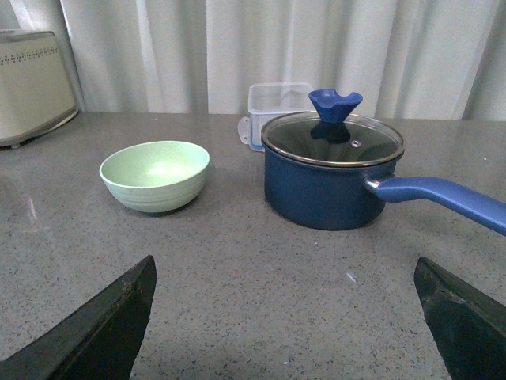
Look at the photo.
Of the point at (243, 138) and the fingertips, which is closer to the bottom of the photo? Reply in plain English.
The fingertips are nearer the bottom of the photo than the point at (243, 138).
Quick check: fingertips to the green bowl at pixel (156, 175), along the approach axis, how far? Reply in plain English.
The forward offset of the green bowl at pixel (156, 175) from the gripper's fingertips along the approach axis is 32.3 cm.
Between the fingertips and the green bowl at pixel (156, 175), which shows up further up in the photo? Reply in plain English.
In the photo, the green bowl at pixel (156, 175) appears further up.
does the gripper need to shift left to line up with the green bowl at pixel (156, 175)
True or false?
true
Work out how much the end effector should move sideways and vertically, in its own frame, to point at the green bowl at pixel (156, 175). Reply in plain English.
The in-plane displacement from the gripper axis to the green bowl at pixel (156, 175) amounts to 14.7 cm to the left and 13.1 cm down.
